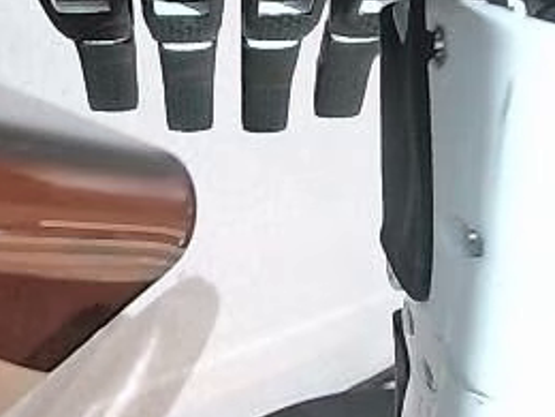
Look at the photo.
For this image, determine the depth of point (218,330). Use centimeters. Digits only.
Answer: 82.2
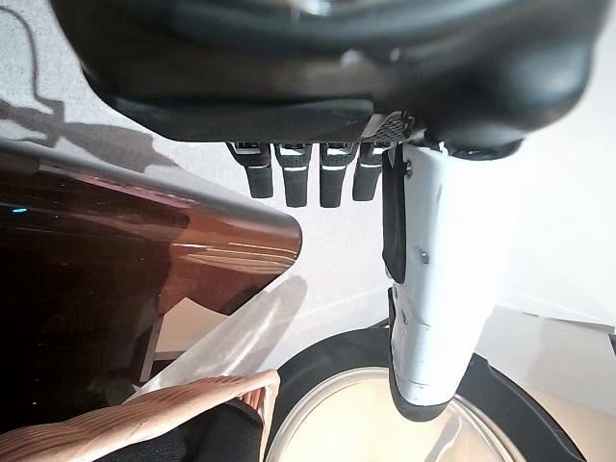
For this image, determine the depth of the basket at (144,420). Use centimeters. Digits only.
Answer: 14.7
